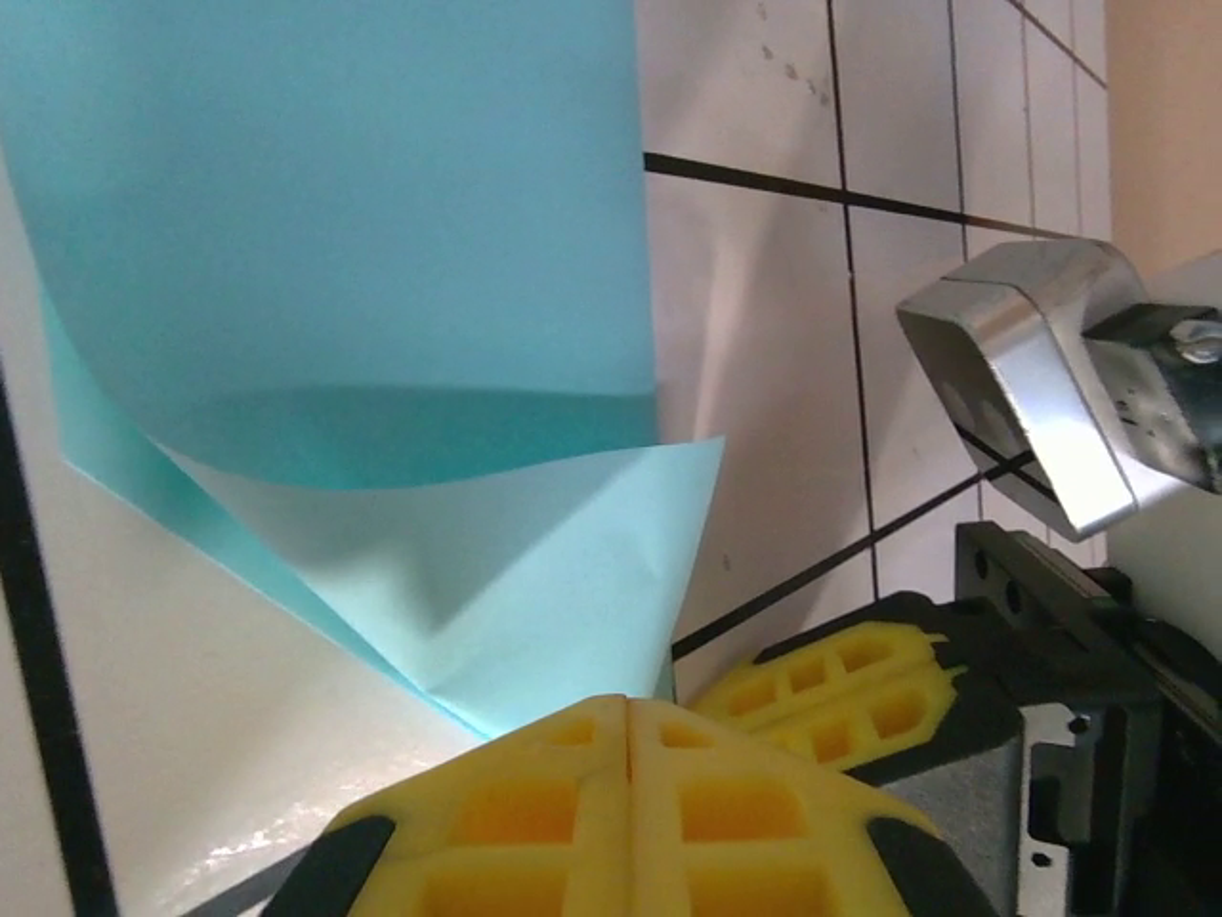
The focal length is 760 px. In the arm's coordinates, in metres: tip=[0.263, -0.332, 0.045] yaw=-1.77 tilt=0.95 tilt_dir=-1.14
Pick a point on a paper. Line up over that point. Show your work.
Paper: at (478, 554)
Where the gripper would land: (452, 690)
Error right in the image ~ 0.004 m
Error up in the image ~ 0.020 m
Image right, in the arm's axes = (cos(yaw), sin(yaw)) = (cos(-1.77), sin(-1.77)) = (-0.198, -0.980)
Image up, in the arm's axes = (-sin(yaw), cos(yaw)) = (0.980, -0.198)
Move = error right * image right + error up * image up = 0.004 * (-0.198, -0.980) + 0.020 * (0.980, -0.198) = (0.019, -0.008) m
New position = tip + move = (0.263, -0.332) + (0.019, -0.008) = (0.282, -0.340) m
Length of the move = sqrt(0.019**2 + (-0.008)**2) = 0.021 m
Lined up to begin with (within 0.02 m)? 0.021 >= 0.02, so no
